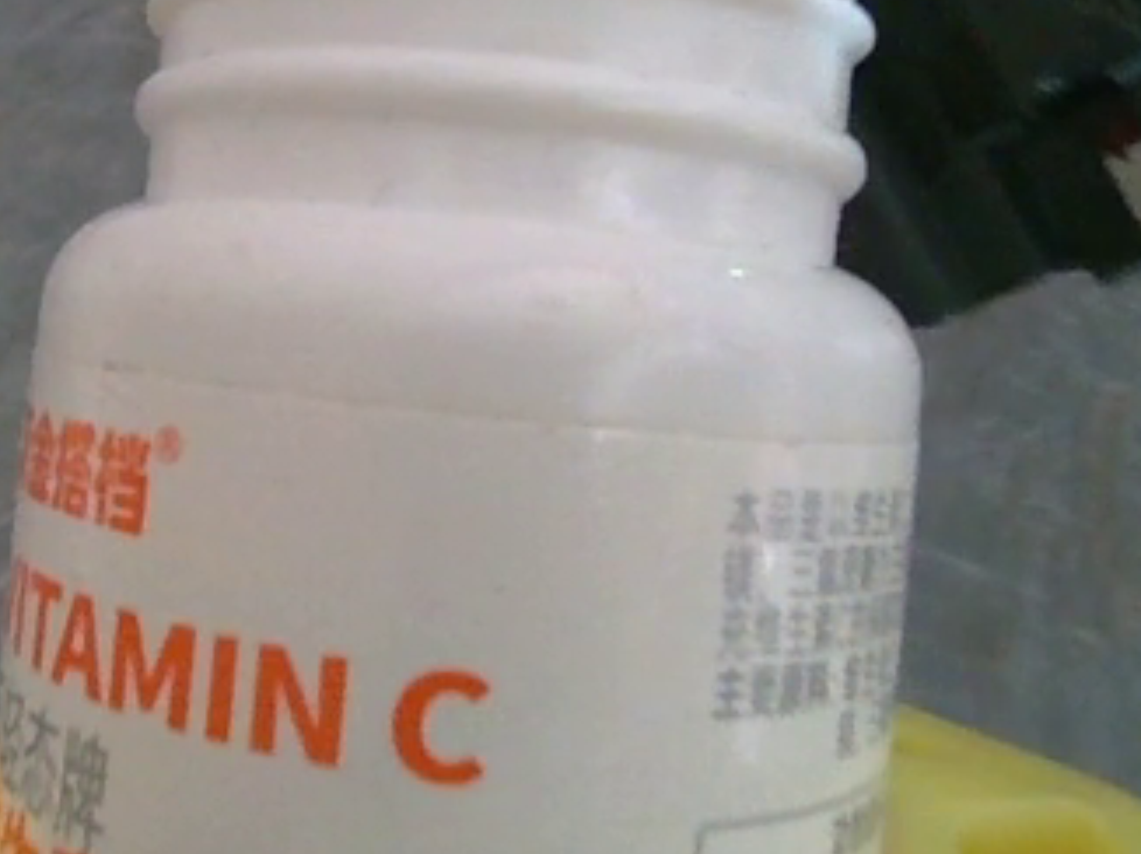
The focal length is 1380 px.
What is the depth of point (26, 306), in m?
0.344
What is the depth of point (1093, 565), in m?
0.339
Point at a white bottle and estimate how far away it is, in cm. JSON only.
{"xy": [467, 453], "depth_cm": 5.4}
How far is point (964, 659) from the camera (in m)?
0.318
